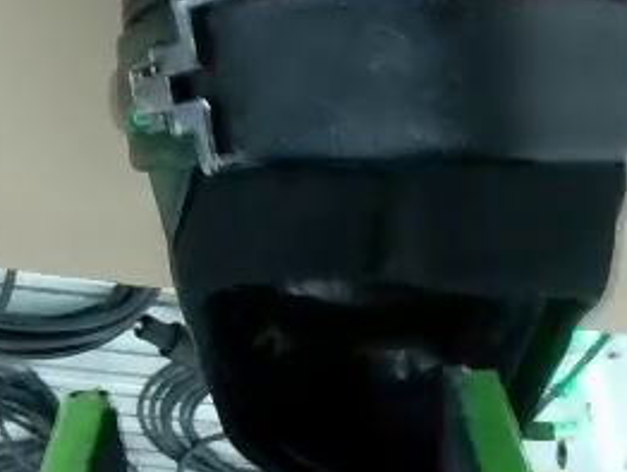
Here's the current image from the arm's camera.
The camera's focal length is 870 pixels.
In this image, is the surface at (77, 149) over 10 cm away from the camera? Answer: Yep
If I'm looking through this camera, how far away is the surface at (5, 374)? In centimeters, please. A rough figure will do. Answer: Looks like 57 cm.
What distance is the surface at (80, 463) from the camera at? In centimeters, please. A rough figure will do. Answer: Around 12 cm.
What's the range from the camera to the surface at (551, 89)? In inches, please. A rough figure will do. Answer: Its depth is about 4 in.
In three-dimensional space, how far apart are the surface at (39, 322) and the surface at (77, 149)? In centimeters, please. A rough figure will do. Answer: It's about 32 cm.
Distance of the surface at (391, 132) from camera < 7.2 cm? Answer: Nope
